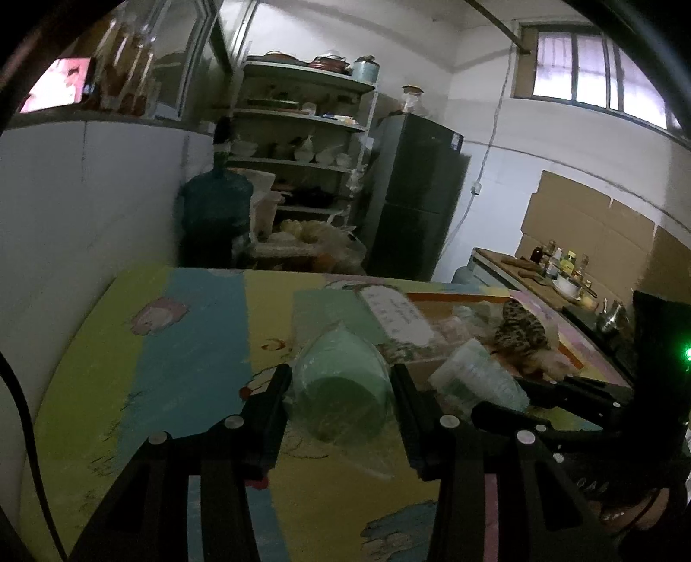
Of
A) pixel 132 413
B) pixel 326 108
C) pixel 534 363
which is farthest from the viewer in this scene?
pixel 326 108

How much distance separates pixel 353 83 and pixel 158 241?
178.6 centimetres

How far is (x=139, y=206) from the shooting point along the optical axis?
0.418 m

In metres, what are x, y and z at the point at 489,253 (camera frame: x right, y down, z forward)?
(0.767, -0.250, 1.232)

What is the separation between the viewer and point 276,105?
1391 millimetres

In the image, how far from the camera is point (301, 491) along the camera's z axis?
0.503ft

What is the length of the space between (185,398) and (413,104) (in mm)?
2392

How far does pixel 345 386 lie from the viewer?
0.096 meters

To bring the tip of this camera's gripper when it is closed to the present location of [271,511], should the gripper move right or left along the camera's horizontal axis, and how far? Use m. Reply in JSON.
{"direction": "left", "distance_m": 0.049}

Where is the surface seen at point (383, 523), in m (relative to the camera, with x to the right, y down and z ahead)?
(0.029, 0.159, 0.138)

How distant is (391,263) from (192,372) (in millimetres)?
2030

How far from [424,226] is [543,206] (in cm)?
99.8

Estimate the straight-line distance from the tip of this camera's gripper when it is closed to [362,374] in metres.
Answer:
0.033

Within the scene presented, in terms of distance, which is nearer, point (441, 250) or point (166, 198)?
point (166, 198)

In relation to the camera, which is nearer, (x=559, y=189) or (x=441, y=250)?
(x=559, y=189)

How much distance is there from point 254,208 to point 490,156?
179.5 cm

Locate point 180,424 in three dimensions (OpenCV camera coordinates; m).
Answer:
(-0.134, 0.101, 0.171)

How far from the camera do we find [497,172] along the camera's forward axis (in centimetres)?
160.5

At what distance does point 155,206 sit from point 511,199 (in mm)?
2027

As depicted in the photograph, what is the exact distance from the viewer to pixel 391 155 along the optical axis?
1706mm

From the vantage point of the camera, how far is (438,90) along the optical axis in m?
1.848

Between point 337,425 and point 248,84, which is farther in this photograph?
point 248,84

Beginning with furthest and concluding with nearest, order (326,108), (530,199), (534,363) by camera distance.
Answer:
1. (326,108)
2. (530,199)
3. (534,363)

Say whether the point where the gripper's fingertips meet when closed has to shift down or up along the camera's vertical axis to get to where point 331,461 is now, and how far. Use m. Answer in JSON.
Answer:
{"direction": "down", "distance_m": 0.090}

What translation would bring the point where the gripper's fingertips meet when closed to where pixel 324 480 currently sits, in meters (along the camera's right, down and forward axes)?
(-0.014, 0.098, 0.034)

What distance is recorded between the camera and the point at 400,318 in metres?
0.268

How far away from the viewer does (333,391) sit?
9.6 centimetres
